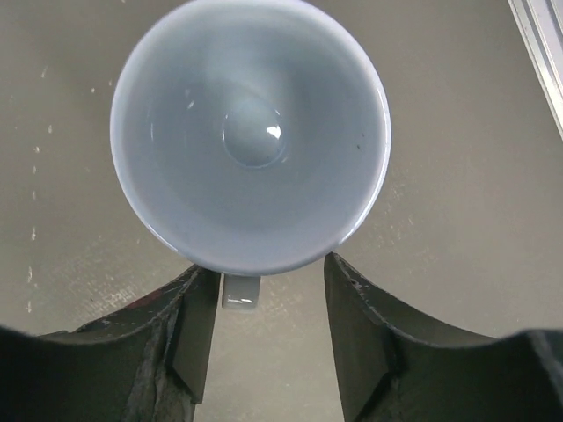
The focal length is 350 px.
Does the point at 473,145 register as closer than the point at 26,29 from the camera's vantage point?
No

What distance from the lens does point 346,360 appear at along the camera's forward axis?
4.03 inches

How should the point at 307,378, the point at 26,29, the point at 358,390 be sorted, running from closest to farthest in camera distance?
1. the point at 358,390
2. the point at 26,29
3. the point at 307,378

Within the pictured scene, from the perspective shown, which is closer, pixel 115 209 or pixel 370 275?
pixel 115 209

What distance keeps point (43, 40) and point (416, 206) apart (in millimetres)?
230

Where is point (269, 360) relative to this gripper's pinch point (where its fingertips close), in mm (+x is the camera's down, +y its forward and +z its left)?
(81, 90, 5)

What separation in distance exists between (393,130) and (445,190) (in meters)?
0.05

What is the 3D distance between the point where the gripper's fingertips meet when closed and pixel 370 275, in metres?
0.10

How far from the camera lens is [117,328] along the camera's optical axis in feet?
0.23

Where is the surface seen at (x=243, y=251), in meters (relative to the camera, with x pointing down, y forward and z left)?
(0.013, 0.118, 0.013)

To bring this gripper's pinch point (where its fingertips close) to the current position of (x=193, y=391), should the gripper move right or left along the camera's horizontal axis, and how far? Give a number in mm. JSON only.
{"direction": "left", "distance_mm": 21}

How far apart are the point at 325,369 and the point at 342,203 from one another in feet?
0.56

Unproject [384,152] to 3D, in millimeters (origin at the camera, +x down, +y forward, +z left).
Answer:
(-20, 111, -33)

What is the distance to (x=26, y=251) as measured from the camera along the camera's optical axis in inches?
8.01

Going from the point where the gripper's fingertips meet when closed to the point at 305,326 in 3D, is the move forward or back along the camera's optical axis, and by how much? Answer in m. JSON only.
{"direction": "forward", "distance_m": 0.085}

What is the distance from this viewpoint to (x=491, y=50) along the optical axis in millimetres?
199

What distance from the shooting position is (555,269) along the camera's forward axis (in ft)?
0.79

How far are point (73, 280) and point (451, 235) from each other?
0.797 ft

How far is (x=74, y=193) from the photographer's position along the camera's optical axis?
0.20 metres

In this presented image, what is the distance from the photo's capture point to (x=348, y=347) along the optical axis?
3.87 inches

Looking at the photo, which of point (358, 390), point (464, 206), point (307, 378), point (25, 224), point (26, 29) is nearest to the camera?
point (358, 390)

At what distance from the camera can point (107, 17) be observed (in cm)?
17.6

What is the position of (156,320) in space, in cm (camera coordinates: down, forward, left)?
(2.4, 7.7, 2.8)

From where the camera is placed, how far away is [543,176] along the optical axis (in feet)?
0.73

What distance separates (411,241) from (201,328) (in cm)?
16.2

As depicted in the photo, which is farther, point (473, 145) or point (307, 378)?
point (307, 378)

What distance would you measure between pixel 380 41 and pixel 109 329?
19.4 cm
